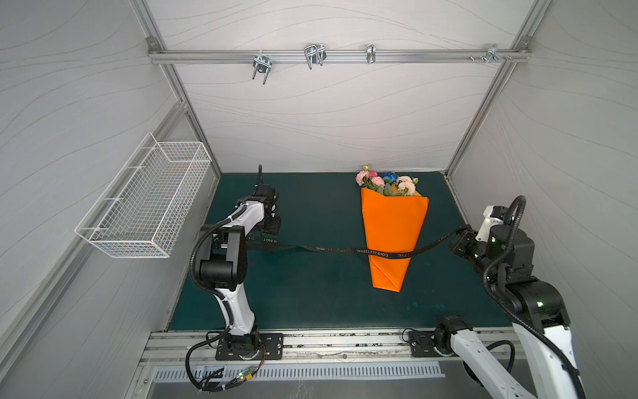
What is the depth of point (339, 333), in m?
0.787
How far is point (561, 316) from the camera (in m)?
0.403
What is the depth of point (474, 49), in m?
0.833
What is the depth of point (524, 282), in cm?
43.0
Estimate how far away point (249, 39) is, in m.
0.804
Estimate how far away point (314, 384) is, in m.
0.696
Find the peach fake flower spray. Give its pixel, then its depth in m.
(405, 186), 1.122 m
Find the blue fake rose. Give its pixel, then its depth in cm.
(392, 177), 117.0 cm
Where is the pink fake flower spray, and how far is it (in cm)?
(361, 177), 116.9 cm
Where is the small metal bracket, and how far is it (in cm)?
(371, 55), 79.9 cm
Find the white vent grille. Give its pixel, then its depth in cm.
(245, 373), 69.5 cm
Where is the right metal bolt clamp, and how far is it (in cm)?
(491, 53), 78.4 cm
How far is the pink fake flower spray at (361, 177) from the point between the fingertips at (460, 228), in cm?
56.9
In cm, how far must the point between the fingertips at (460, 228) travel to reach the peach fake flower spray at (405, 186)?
47.7
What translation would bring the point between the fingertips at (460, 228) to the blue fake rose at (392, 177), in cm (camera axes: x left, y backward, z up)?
4.6, -50.5, 18.1
